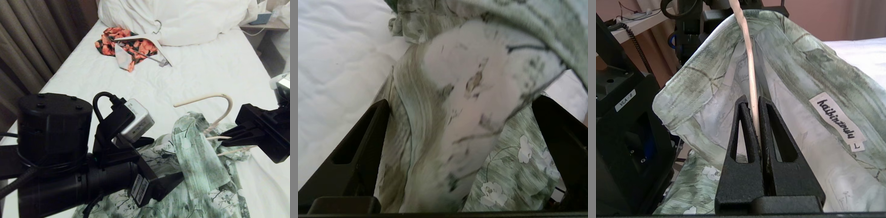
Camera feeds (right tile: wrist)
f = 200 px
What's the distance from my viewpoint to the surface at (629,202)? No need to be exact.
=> It's roughly 35cm from the lens.
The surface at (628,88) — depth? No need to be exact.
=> It's roughly 28cm from the lens.
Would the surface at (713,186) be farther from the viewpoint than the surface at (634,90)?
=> yes
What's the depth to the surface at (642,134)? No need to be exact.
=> It's 39cm away.
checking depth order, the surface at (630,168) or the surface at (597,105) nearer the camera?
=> That's the surface at (597,105).
